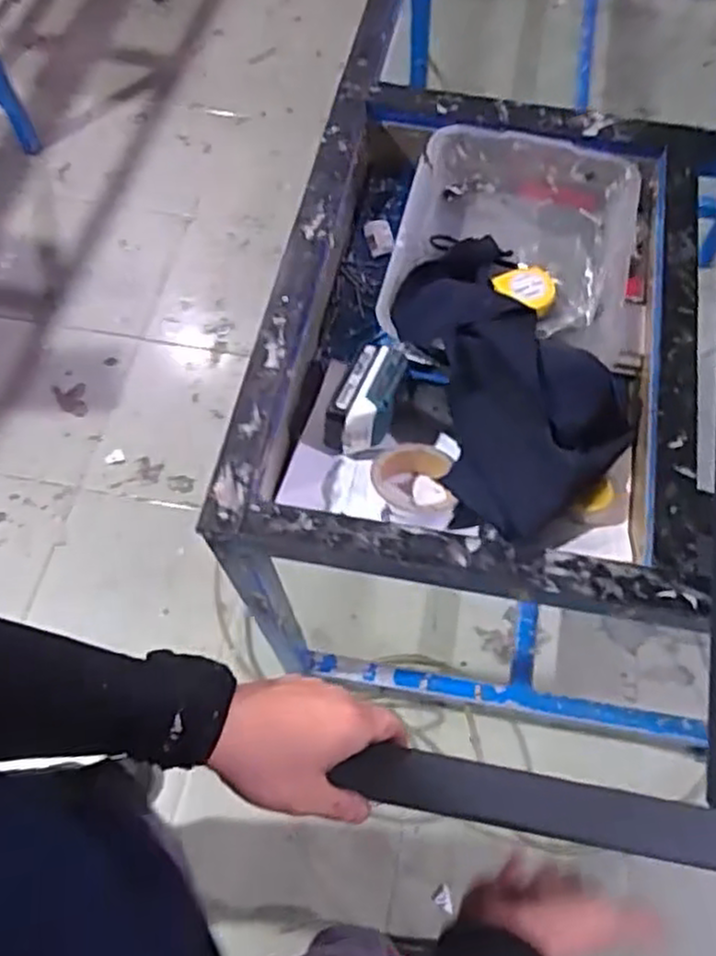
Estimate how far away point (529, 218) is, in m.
0.886
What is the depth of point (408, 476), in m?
0.741
